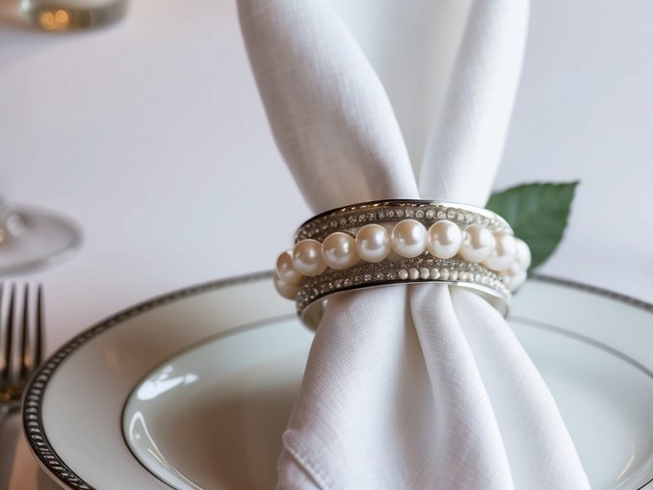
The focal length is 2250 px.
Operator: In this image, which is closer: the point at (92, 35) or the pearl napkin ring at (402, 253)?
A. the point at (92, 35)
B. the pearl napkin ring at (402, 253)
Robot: B.
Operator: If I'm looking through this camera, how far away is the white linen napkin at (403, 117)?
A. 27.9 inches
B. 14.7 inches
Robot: A.
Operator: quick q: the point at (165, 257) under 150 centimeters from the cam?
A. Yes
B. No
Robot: A.
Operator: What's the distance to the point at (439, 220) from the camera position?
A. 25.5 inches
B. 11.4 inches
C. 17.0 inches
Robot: A.
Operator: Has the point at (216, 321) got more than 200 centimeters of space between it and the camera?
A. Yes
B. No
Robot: B.
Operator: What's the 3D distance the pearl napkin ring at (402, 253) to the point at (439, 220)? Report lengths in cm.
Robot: 1.5 centimeters.
